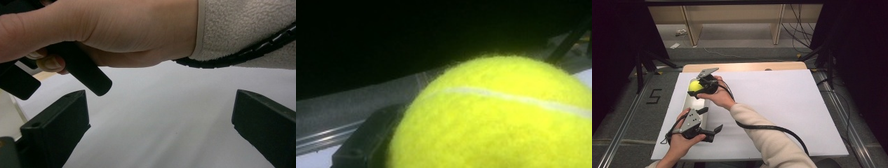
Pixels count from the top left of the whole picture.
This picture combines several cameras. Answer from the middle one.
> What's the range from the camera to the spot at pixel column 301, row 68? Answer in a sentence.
From the viewpoint of this photo, the spot at pixel column 301, row 68 is 43.0 inches away.
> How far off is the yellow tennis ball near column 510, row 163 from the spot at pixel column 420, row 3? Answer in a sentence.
Measured point to point, the spot at pixel column 420, row 3 and the yellow tennis ball near column 510, row 163 are 40.6 inches apart.
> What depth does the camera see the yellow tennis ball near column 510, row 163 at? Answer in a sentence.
As far as I can tell, the yellow tennis ball near column 510, row 163 is 2.3 inches from the camera.
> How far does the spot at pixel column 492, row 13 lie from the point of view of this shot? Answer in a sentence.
In this image, the depth of the spot at pixel column 492, row 13 is roughly 45.3 inches.
